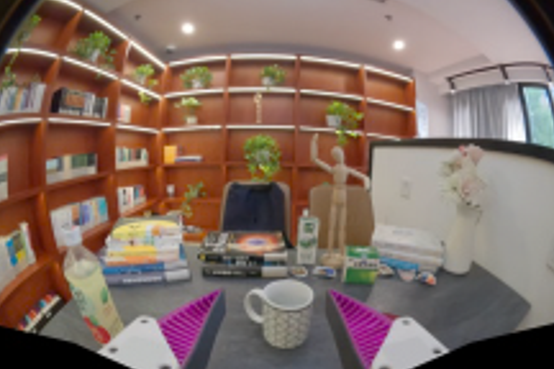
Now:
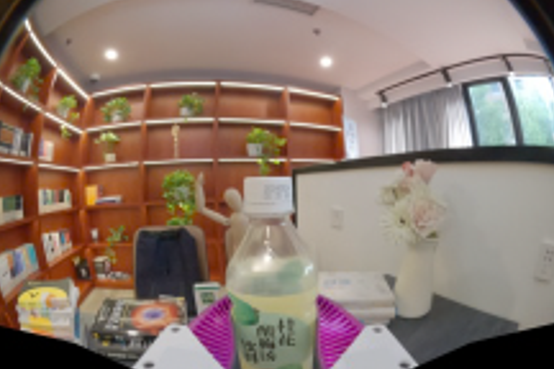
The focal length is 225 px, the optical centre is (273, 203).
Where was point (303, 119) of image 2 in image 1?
[379, 96]
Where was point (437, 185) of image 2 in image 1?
[483, 167]
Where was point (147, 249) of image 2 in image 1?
[237, 199]
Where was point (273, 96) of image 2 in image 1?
[350, 72]
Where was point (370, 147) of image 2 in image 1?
[440, 129]
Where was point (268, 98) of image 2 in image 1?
[346, 74]
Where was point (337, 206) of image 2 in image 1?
[407, 178]
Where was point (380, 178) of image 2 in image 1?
[444, 157]
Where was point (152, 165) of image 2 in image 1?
[234, 129]
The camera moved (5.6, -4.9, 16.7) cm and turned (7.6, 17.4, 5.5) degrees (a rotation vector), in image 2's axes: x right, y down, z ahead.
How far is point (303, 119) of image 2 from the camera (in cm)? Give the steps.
Match in image 1: (379, 96)
Lens distortion: too large to triangulate
Depth: about 259.5 cm
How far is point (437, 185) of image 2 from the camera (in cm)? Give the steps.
Match in image 1: (483, 167)
Lens distortion: too large to triangulate
Depth: about 51.6 cm
